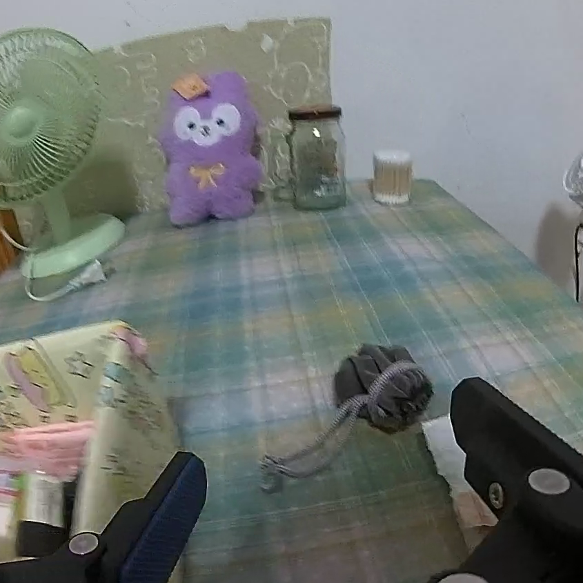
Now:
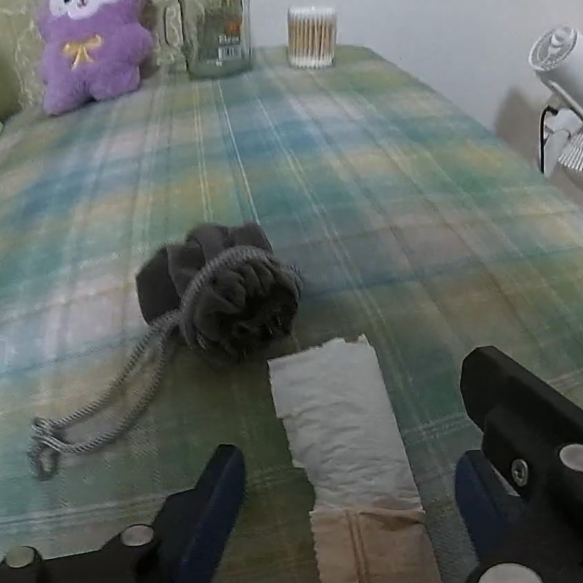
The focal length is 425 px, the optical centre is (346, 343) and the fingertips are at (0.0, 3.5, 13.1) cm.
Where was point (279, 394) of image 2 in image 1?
[431, 439]
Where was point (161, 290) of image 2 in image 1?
[347, 383]
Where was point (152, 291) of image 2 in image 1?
[341, 383]
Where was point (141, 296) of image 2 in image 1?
[335, 385]
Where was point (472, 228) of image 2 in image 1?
[523, 343]
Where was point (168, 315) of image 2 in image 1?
[356, 397]
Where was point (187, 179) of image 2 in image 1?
[328, 305]
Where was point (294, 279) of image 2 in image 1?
[430, 379]
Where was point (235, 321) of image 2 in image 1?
[405, 401]
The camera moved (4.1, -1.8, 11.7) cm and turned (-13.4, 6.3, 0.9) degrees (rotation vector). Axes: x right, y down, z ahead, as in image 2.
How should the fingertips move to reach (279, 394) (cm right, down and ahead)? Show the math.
Match in image 1: (431, 439)
Lens distortion: small
Corrected for the turn = (431, 439) rotated by (13.4, -6.3, -0.9) degrees = (382, 336)
Disparity in x = 382 - 279 = 103 px
Pixels from centre = 382 - 346 = 36 px
Depth = (focal length * move right - pixels from centre * move ahead) / disparity = (425 * 4.1 - 36 * 11.7) / 103 = (1742.5 - 421.2) / 103 = 1321.3 / 103 = 12.8 cm
Right of the camera = (x - centre x) * depth / focal length = (279 - 346) * 12.8 / 425 = -2.0 cm
Down from the camera = (y - centre y) * depth / focal length = (394 - 343) * 12.8 / 425 = 1.5 cm
From the fingertips = (right, down, depth) - fingertips = (-2.0, 1.5, 12.8) - (0.0, 3.5, 13.1) = (-2.0, -2.0, -0.3) cm
Between the fingers? no
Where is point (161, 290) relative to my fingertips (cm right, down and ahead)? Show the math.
Match in image 1: (347, 383)
Lens distortion: too large to triangulate
Depth by eye ~ 13.9 cm
Right of the camera ~ -6.5 cm
Down from the camera ~ -1.9 cm
From the fingertips = (right, down, depth) - fingertips = (-6.5, -1.9, 13.9) - (0.0, 3.5, 13.1) = (-6.5, -5.4, 0.8) cm
Between the fingers? no
